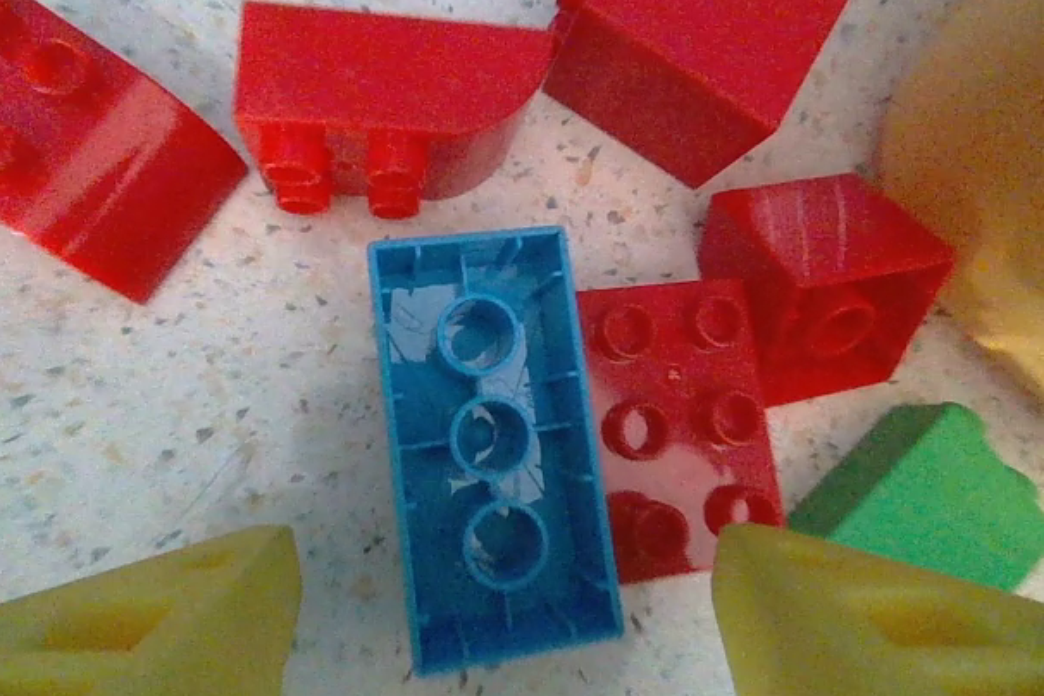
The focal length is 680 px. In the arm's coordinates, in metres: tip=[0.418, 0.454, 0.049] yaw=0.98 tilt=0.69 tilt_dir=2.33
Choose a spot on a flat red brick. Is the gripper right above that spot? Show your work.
Flat red brick: at (674, 422)
Going straight down, the gripper lands at: (492, 546)
Error right in the picture ≈ 0.030 m
Error up in the picture ≈ 0.019 m
Picture right, in the arm's axes = (cos(yaw), sin(yaw)) = (cos(0.98), sin(0.98)) = (0.557, 0.830)
Picture up, in the arm's axes = (-sin(yaw), cos(yaw)) = (-0.830, 0.557)
Move = error right × picture right + error up × picture up = 0.030 × (0.557, 0.830) + 0.019 × (-0.830, 0.557) = (0.001, 0.035) m
Goal = tip + move = (0.418, 0.454) + (0.001, 0.035) = (0.419, 0.489) m
Distance to move = √(0.001² + 0.035²) = 0.035 m
Lined up (within 0.02 m)? 0.035 ≥ 0.02, so no
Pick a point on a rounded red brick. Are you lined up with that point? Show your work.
Rounded red brick: at (381, 100)
Going straight down, the gripper lands at: (492, 546)
Error right in the picture ≈ -0.019 m
Error up in the picture ≈ 0.066 m
Picture right, in the arm's axes = (cos(yaw), sin(yaw)) = (cos(0.98), sin(0.98)) = (0.557, 0.830)
Picture up, in the arm's axes = (-sin(yaw), cos(yaw)) = (-0.830, 0.557)
Move = error right × picture right + error up × picture up = -0.019 × (0.557, 0.830) + 0.066 × (-0.830, 0.557) = (-0.065, 0.021) m
Goal = tip + move = (0.418, 0.454) + (-0.065, 0.021) = (0.353, 0.475) m
Distance to move = √((-0.065)² + 0.021²) = 0.068 m
Lined up (within 0.02 m)? 0.068 ≥ 0.02, so no
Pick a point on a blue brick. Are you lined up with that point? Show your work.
Blue brick: at (493, 438)
Going straight down, the gripper lands at: (492, 546)
Error right in the picture ≈ 0.000 m
Error up in the picture ≈ 0.017 m
Picture right, in the arm's axes = (cos(yaw), sin(yaw)) = (cos(0.98), sin(0.98)) = (0.557, 0.830)
Picture up, in the arm's axes = (-sin(yaw), cos(yaw)) = (-0.830, 0.557)
Move = error right × picture right + error up × picture up = 0.000 × (0.557, 0.830) + 0.017 × (-0.830, 0.557) = (-0.014, 0.009) m
Goal = tip + move = (0.418, 0.454) + (-0.014, 0.009) = (0.404, 0.463) m
Distance to move = √((-0.014)² + 0.009²) = 0.017 m
Lined up (within 0.02 m)? 0.017 < 0.02, so yes
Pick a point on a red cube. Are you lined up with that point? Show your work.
Red cube: at (829, 283)
Going straight down, the gripper lands at: (492, 546)
Error right in the picture ≈ 0.053 m
Error up in the picture ≈ 0.041 m
Picture right, in the arm's axes = (cos(yaw), sin(yaw)) = (cos(0.98), sin(0.98)) = (0.557, 0.830)
Picture up, in the arm's axes = (-sin(yaw), cos(yaw)) = (-0.830, 0.557)
Move = error right × picture right + error up × picture up = 0.053 × (0.557, 0.830) + 0.041 × (-0.830, 0.557) = (-0.005, 0.067) m
Goal = tip + move = (0.418, 0.454) + (-0.005, 0.067) = (0.413, 0.521) m
Distance to move = √((-0.005)² + 0.067²) = 0.067 m
Lined up (within 0.02 m)? 0.067 ≥ 0.02, so no
